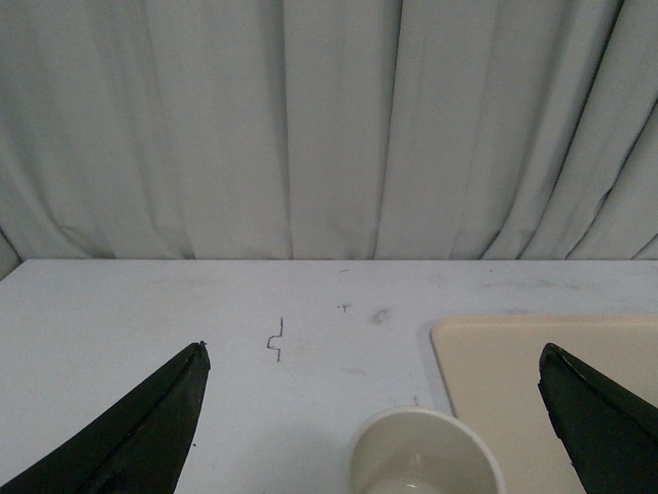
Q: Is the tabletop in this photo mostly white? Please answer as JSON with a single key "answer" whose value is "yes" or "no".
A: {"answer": "yes"}
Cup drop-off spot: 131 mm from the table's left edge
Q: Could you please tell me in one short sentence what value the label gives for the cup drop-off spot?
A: The label gives 131 mm for the cup drop-off spot.
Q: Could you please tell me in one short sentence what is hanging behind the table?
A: A grey curtain is hanging behind the table.
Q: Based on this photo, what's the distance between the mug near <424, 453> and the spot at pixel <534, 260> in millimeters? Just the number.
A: 408
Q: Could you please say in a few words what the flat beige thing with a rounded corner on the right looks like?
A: A beige board or tray
